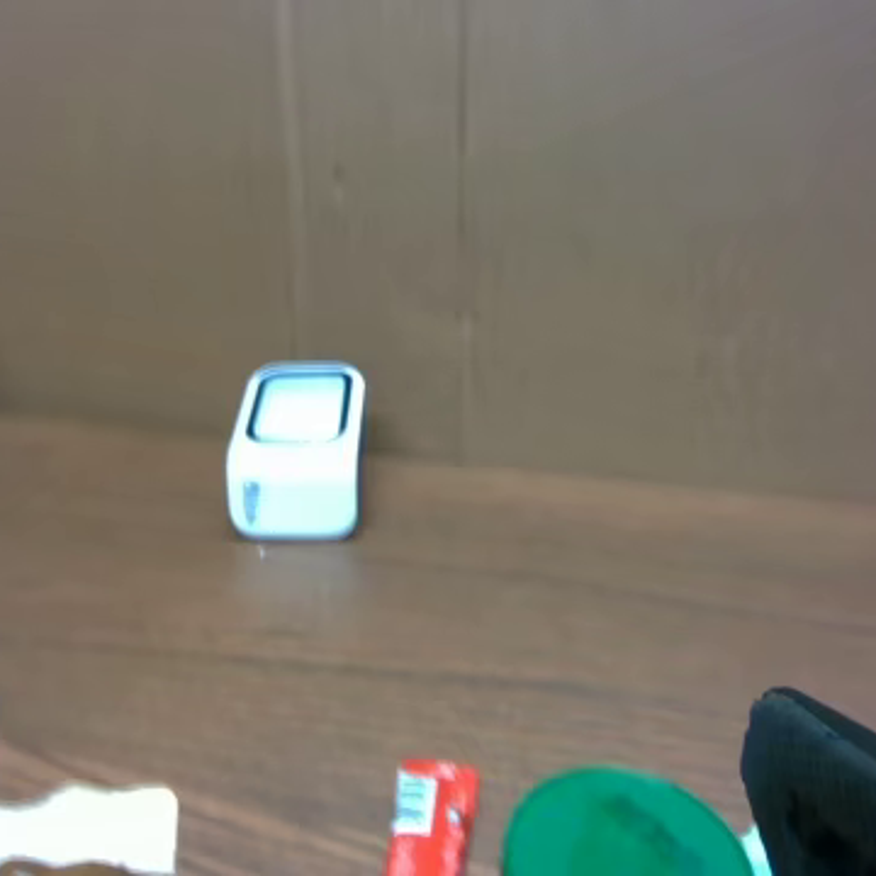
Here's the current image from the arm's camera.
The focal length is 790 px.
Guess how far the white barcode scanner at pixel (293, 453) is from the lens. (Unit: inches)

The depth is 21.3 in.

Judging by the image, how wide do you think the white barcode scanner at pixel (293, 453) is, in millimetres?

Looks like 90 mm.

